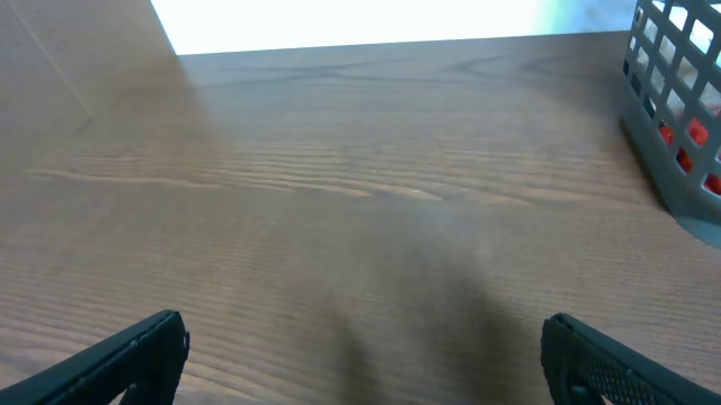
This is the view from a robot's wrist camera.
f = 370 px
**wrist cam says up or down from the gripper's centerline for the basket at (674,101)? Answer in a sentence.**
Go up to aim at the basket at (674,101).

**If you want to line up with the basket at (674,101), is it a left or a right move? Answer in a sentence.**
I'd say right.

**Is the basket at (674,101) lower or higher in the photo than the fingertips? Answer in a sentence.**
The basket at (674,101) is higher in the photo.

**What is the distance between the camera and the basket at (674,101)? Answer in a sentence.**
Its depth is about 25.2 cm.

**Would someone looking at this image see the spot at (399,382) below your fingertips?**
Yes.

